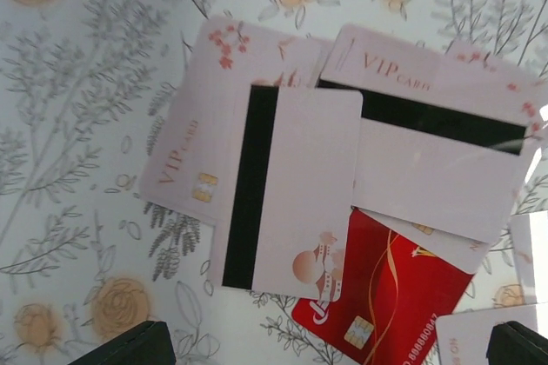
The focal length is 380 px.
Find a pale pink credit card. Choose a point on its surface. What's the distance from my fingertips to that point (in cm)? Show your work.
Where the fingertips would meet: pixel (332, 343), depth: about 9.5 cm
Pale pink credit card: pixel (245, 54), depth: about 16.6 cm
Forward = object depth - fingertip depth = 16.6 - 9.5 = 7.1 cm
Right of the fingertips: about -3.7 cm
Down from the fingertips: about -10.2 cm
Distance = sqrt(forward^2 + right^2 + down^2) = sqrt(7.1^2 + (-3.7)^2 + (-10.2)^2) = 13.0 cm
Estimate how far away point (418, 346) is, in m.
0.146
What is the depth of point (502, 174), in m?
0.146
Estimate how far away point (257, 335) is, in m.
0.153
